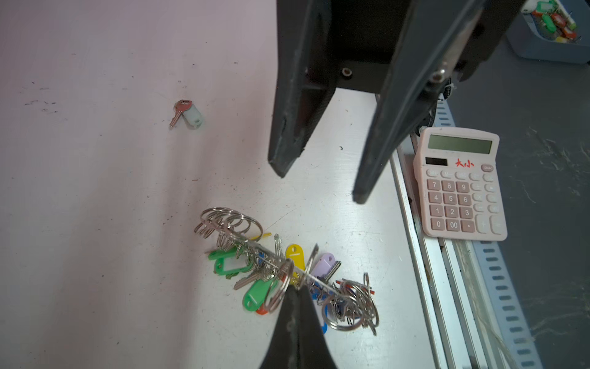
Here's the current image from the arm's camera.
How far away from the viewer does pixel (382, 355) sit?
About 23.7 cm.
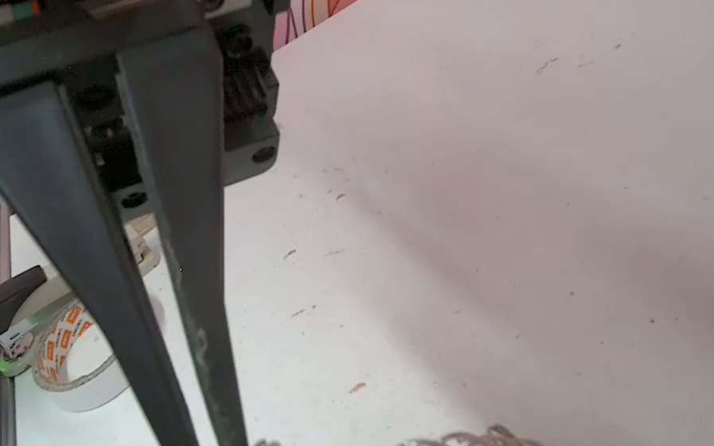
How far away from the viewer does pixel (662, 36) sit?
About 49.1 cm.
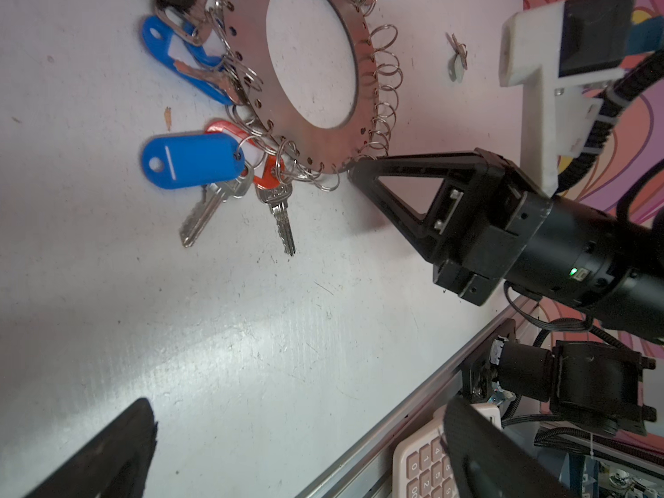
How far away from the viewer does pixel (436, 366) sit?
About 34.5 cm.
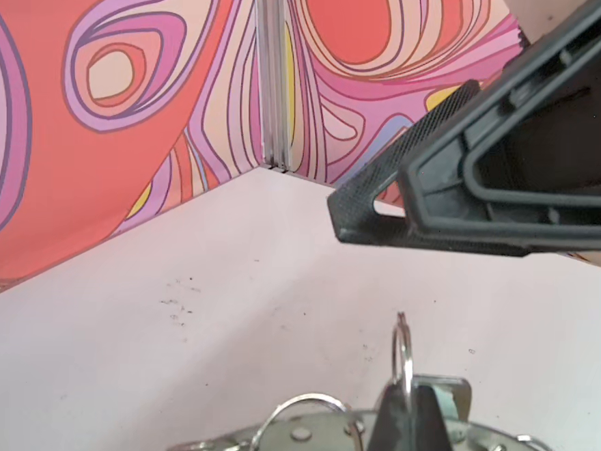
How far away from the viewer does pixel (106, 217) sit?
About 68.5 cm.
